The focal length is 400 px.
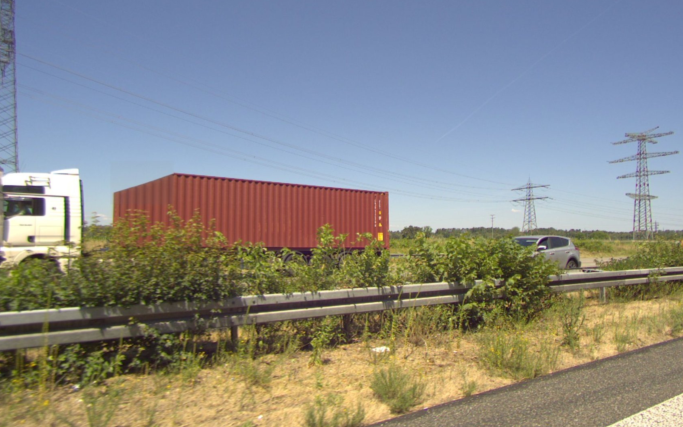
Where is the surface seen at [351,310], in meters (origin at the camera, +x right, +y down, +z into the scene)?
(0.13, 1.16, 4.90)

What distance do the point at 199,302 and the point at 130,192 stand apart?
1232 cm

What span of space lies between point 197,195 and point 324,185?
573 centimetres

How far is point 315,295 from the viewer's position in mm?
4632

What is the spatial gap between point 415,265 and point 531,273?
2149mm

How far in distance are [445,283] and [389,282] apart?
2.76 feet

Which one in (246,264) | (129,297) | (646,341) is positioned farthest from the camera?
(646,341)

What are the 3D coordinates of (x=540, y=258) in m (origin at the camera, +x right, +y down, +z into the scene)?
(3.36, 0.74, 6.71)

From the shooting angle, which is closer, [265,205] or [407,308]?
[407,308]

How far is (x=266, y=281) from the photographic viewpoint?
4.42m

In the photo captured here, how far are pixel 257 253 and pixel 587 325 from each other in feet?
16.3

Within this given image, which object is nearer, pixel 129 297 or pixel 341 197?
pixel 129 297

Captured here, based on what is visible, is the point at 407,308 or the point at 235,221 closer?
the point at 407,308

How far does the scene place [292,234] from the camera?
1748 cm

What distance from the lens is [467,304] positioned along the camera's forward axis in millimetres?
5576

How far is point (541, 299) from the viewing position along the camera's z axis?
20.9 ft

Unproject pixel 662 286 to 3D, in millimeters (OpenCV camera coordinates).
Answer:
(7534, 1655, 9317)

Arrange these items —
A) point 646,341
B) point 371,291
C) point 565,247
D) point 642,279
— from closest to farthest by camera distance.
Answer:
point 371,291, point 646,341, point 642,279, point 565,247

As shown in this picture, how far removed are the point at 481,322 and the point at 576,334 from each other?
1388mm

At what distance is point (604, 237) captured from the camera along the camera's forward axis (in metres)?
56.8

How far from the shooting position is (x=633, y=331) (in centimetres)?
593

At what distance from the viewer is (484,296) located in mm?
6031

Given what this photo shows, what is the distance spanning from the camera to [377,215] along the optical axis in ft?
65.7
